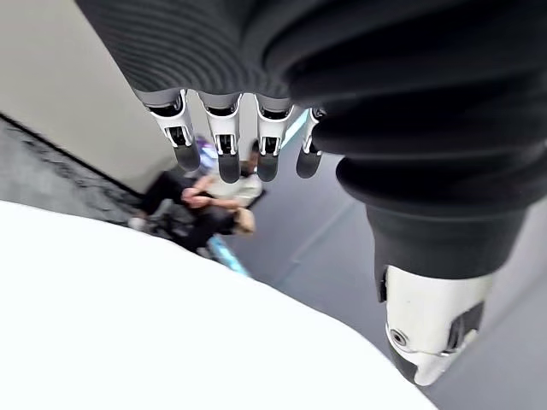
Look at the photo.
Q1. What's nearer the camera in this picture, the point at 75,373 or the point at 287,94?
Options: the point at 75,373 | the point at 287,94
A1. the point at 287,94

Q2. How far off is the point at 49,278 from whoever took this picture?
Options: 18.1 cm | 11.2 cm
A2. 18.1 cm

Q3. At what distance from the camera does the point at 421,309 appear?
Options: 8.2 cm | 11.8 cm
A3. 11.8 cm

